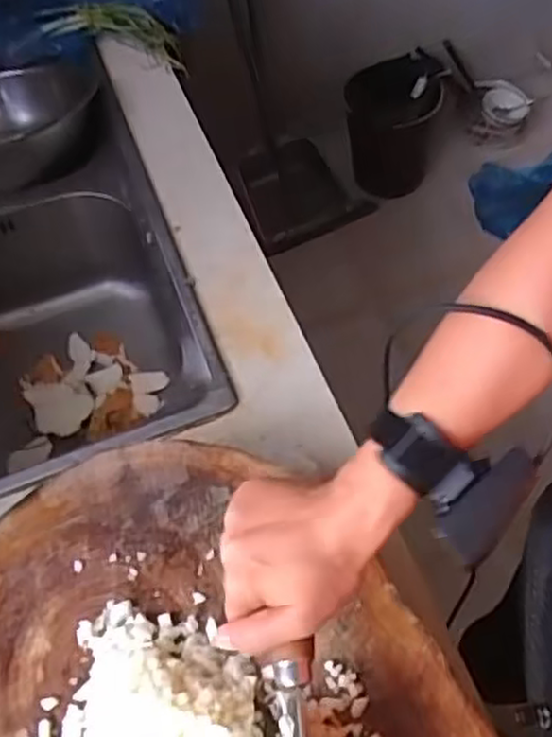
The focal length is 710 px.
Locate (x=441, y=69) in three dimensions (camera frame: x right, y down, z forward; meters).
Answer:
(0.431, -0.775, 1.800)

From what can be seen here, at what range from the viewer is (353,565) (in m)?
0.395

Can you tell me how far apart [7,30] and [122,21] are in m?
0.182

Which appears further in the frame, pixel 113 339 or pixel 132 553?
pixel 113 339

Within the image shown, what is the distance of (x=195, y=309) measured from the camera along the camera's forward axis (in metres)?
0.778

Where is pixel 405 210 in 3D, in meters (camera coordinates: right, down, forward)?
(0.350, -0.426, 1.883)

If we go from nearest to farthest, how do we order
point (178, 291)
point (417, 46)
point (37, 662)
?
point (37, 662) < point (178, 291) < point (417, 46)

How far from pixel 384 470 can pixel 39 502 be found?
314 mm

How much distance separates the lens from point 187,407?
2.364ft

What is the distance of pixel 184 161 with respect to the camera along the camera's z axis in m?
0.922

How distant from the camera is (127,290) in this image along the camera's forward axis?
104.7cm

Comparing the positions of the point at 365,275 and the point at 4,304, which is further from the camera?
the point at 365,275

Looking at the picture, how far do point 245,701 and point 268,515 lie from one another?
0.469ft

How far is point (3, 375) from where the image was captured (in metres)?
1.030

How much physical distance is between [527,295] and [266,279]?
0.451 metres

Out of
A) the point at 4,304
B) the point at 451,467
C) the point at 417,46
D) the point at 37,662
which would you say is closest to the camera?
the point at 451,467

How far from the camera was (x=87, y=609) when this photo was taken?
0.528 m

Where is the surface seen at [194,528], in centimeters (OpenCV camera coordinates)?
(-6.1, 12.2, 55.1)

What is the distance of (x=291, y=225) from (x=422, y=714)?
4.834ft

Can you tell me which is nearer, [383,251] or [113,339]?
[113,339]

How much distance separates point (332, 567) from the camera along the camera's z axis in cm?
39.3

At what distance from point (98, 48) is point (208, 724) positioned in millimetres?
949

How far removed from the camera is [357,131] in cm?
165.2
